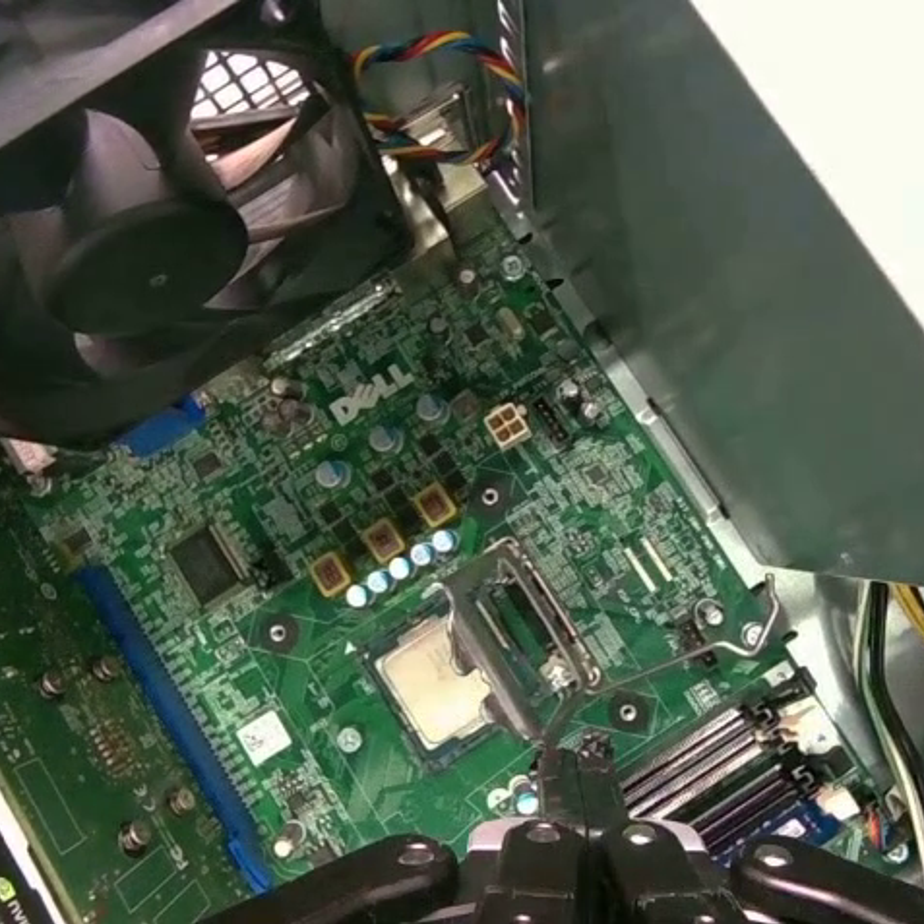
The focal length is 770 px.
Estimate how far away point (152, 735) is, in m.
0.21
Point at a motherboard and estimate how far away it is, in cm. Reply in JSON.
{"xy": [279, 634], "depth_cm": 22.9}
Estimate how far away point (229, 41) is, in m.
0.10
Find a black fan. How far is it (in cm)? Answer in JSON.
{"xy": [97, 266], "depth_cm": 12.6}
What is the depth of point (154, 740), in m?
0.21
